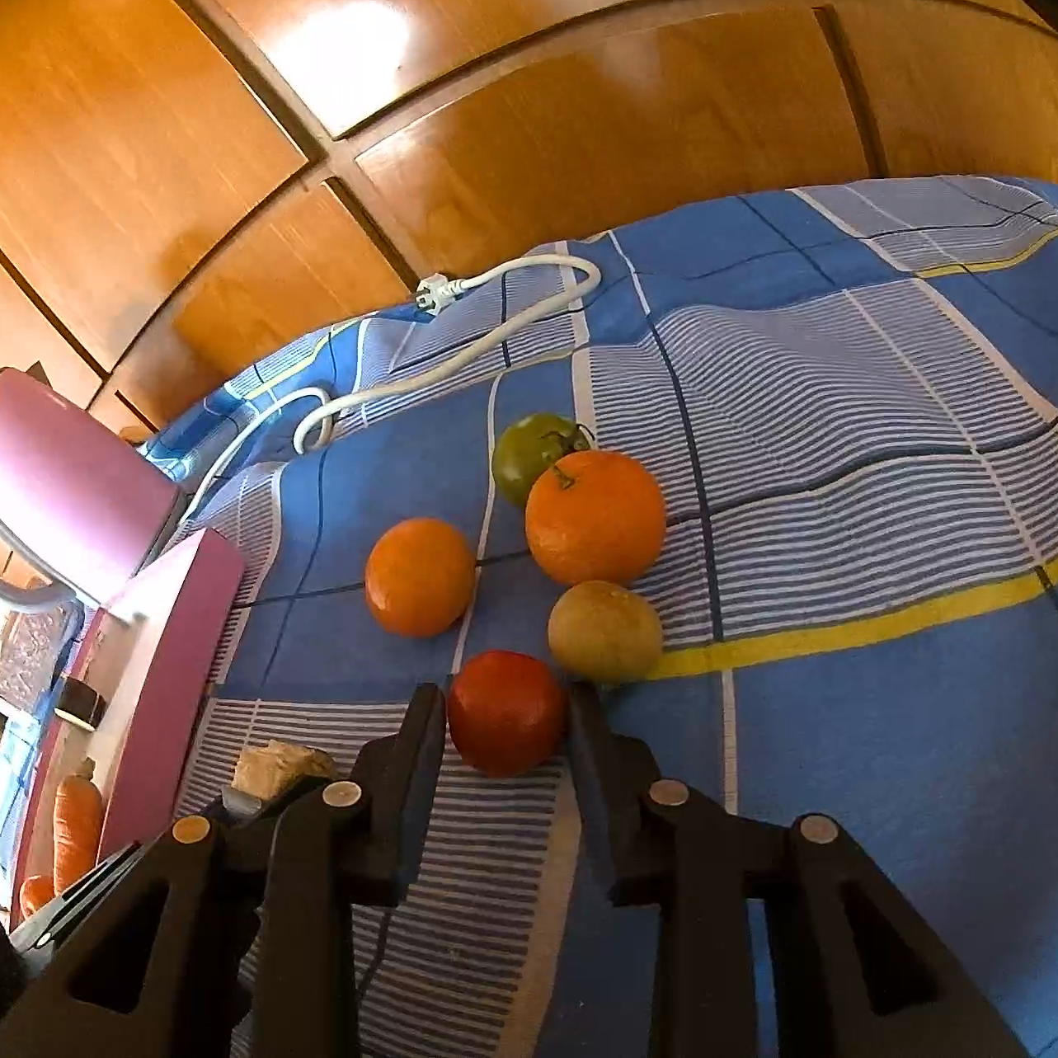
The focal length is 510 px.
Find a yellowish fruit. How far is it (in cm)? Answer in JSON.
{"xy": [604, 630], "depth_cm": 11.4}
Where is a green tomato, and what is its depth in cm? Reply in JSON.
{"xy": [533, 457], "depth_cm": 15.6}
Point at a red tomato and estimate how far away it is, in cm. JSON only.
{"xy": [507, 712], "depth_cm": 10.9}
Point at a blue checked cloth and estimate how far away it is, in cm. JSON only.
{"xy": [886, 729], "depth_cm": 8.1}
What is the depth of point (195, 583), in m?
0.22
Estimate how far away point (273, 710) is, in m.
0.18
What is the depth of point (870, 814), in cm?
7.3
